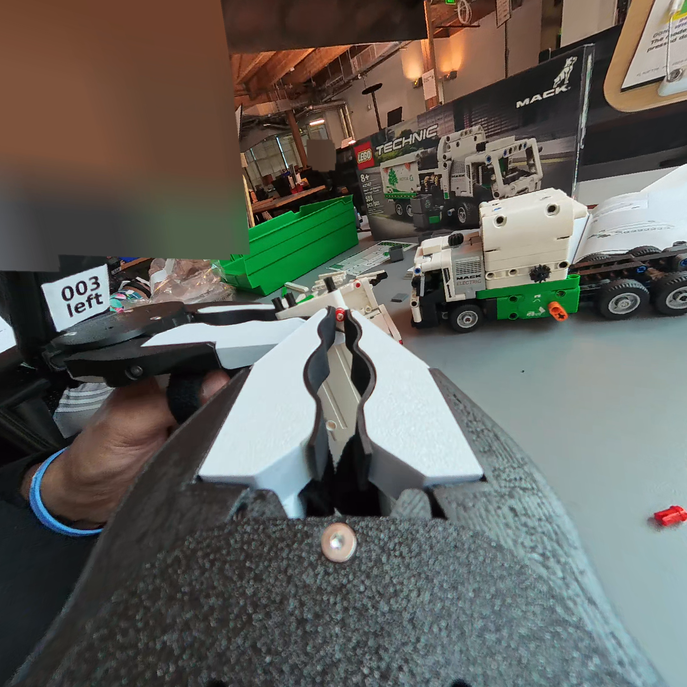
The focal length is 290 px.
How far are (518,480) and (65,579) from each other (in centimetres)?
23.3

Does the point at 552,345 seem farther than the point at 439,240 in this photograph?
No

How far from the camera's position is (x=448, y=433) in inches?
2.89

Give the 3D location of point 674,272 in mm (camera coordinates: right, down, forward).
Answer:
(237, -51, 206)

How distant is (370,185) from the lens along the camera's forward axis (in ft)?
1.90

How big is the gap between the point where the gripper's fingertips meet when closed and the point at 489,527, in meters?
0.11

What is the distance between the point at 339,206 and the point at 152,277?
0.40 m

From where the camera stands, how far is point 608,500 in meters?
0.14

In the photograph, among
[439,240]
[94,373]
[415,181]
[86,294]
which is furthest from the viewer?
[415,181]

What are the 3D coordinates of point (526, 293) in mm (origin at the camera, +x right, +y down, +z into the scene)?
(149, -40, 234)

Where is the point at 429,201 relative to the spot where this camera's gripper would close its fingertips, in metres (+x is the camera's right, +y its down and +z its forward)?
(0.158, -0.243, 0.373)

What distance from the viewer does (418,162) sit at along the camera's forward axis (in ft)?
1.64

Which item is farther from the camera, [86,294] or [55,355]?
[86,294]

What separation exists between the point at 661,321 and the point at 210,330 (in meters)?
0.31

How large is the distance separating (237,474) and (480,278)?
9.35 inches

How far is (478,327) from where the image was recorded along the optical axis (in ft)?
0.88

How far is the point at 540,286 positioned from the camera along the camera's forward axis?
0.23m

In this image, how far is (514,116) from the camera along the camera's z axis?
39.3cm

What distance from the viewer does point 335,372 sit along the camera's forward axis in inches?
6.46

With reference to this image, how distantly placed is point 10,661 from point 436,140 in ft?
2.13

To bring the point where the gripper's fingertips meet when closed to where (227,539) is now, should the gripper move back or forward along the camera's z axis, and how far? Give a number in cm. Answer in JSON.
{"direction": "back", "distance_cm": 10.2}

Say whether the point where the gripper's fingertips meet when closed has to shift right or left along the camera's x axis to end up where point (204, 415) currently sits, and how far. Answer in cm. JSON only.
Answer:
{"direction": "left", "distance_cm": 3.7}

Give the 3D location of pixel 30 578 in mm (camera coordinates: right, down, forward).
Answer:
(-162, 122, 149)

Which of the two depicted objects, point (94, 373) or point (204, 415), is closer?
point (204, 415)

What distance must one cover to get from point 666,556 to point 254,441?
168 millimetres

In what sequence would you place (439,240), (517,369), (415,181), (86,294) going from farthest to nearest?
(415,181), (439,240), (517,369), (86,294)

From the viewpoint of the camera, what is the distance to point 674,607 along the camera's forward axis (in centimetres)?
10.4
